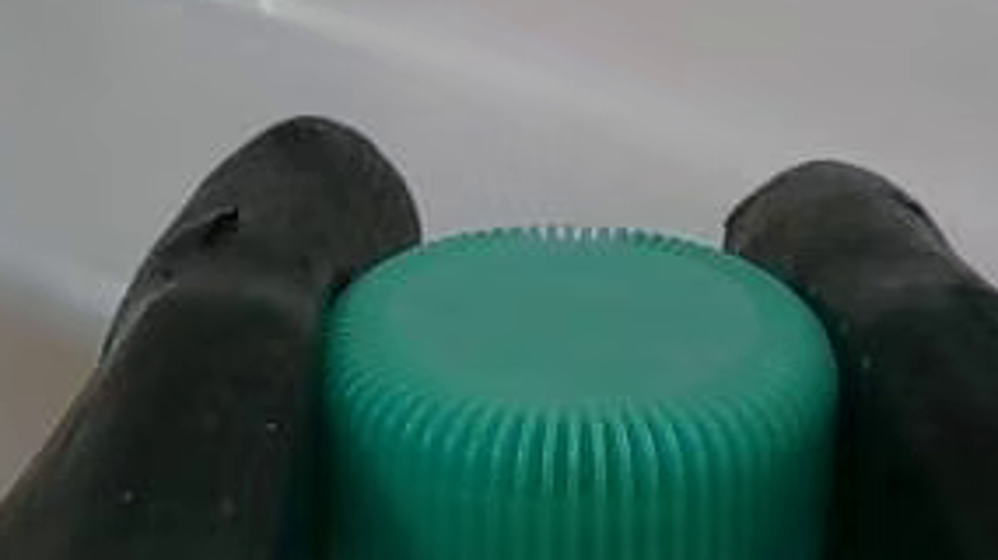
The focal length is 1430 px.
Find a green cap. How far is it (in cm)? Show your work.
Location: (583, 418)
Opposite edges: (334, 474), (828, 474)
Span in pixels = 828 - 334 = 494 px
Physical span: about 2.5 cm
Distance from the camera = focal length * physical span / span in pixels = 1430 * 2.5 / 494 = 7.2 cm
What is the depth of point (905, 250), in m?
0.080
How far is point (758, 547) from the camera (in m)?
0.072
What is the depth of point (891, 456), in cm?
7.0
